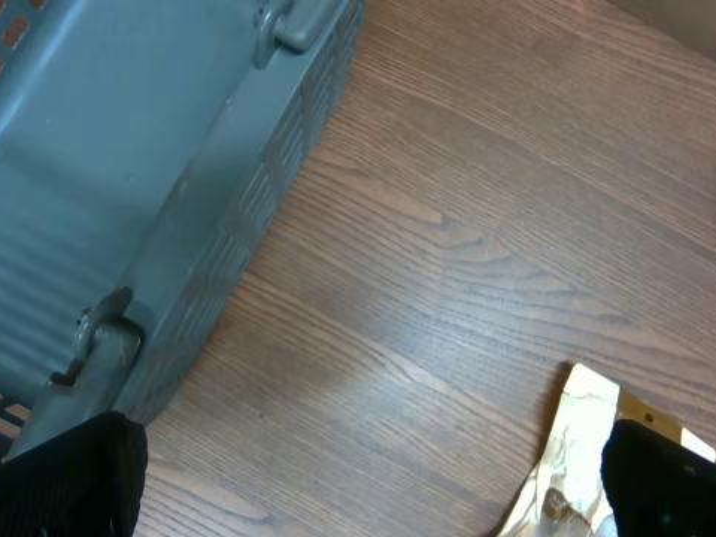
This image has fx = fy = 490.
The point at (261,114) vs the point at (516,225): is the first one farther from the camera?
No.
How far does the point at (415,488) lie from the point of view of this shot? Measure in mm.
Approximately 396 mm.
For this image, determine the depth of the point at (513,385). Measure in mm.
Approximately 406 mm.
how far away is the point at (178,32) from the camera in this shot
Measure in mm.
Approximately 415 mm.
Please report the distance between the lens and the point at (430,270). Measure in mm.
Approximately 412 mm.
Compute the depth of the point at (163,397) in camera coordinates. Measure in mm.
Approximately 349 mm.
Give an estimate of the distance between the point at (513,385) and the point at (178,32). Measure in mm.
Approximately 415 mm.
